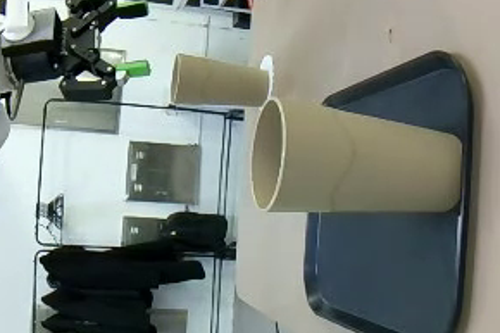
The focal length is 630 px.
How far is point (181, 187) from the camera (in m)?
4.243
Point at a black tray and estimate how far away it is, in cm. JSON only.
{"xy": [383, 271], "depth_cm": 61.3}
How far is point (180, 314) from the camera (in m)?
4.241
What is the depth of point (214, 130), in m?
4.260
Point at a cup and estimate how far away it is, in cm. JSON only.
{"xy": [323, 159], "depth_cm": 43.2}
